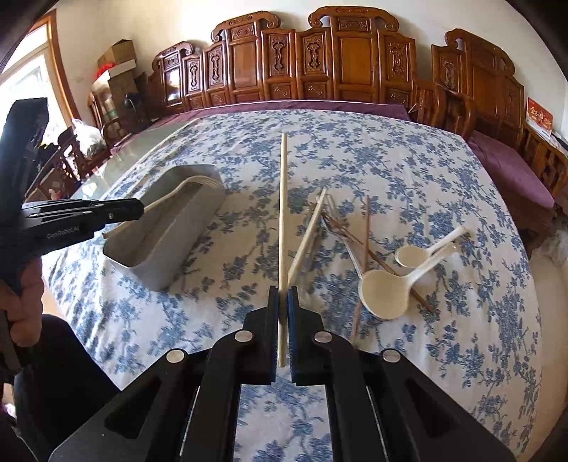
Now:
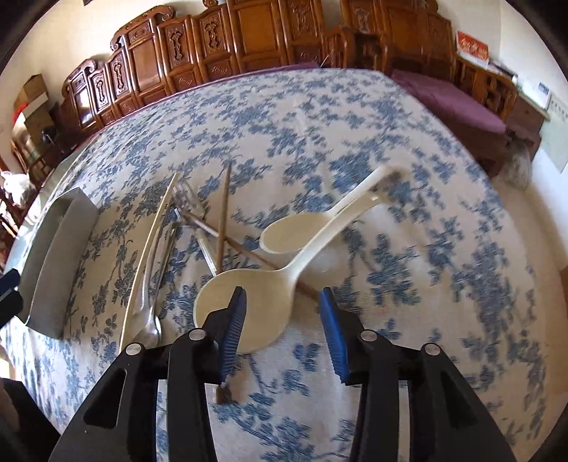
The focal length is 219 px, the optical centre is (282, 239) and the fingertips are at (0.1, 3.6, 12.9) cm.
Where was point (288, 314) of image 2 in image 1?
[406, 305]
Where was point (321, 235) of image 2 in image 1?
[429, 262]
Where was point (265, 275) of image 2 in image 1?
[396, 278]
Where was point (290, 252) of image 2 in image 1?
[410, 268]
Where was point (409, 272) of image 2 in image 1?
[466, 297]
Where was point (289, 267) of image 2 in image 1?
[407, 277]
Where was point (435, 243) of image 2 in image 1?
[482, 284]
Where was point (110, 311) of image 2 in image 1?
[249, 279]
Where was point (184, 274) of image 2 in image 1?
[330, 265]
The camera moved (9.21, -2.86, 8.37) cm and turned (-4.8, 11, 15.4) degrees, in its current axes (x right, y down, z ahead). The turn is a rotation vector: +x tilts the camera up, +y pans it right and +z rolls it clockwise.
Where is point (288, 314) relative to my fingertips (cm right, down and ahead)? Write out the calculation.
In image 1: (406, 305)
Lens distortion: too large to triangulate
Estimated depth ≈ 13.1 cm
Right of the camera = (x - centre x) · depth / focal length = (288 - 282) · 13.1 / 219 = 0.4 cm
Down from the camera = (y - centre y) · depth / focal length = (314 - 239) · 13.1 / 219 = 4.5 cm
Offset = (right, down, depth) - fingertips = (0.4, 4.5, 13.1) - (0.1, 3.6, 12.9) = (0.3, 0.9, 0.2) cm
Would the fingertips close on that exact spot? yes
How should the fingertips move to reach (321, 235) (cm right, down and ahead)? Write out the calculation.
In image 1: (429, 262)
Lens distortion: too large to triangulate
Estimated depth ≈ 14.1 cm
Right of the camera = (x - centre x) · depth / focal length = (321 - 282) · 14.1 / 219 = 2.5 cm
Down from the camera = (y - centre y) · depth / focal length = (235 - 239) · 14.1 / 219 = -0.3 cm
Offset = (right, down, depth) - fingertips = (2.5, -0.3, 14.1) - (0.1, 3.6, 12.9) = (2.4, -3.9, 1.2) cm
Would the fingertips close on that exact spot? no
